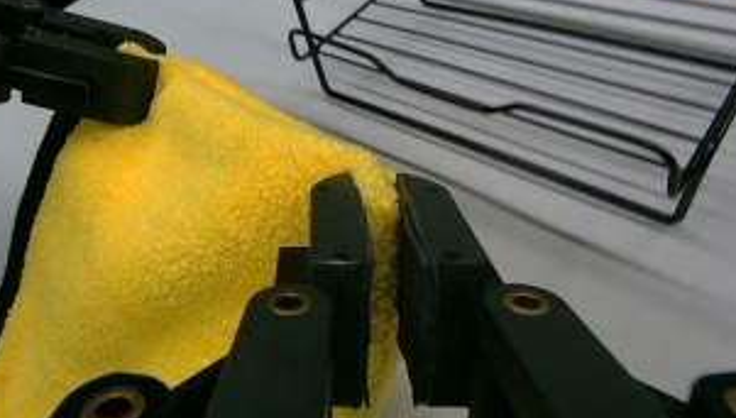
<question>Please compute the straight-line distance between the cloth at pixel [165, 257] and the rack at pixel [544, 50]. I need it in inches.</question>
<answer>Best guess: 10.3 inches.</answer>
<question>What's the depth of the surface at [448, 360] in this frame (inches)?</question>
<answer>Roughly 3.3 inches from the viewpoint.</answer>
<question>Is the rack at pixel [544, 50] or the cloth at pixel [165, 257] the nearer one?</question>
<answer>The cloth is closer.</answer>
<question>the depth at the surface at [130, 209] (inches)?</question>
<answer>Somewhere near 5.9 inches.</answer>
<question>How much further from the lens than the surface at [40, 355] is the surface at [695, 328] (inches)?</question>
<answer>2.1 inches behind.</answer>
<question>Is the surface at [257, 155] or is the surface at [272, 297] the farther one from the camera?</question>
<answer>That would be the surface at [257, 155].</answer>
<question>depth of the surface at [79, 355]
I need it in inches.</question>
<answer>I'd say 5.4 inches.</answer>
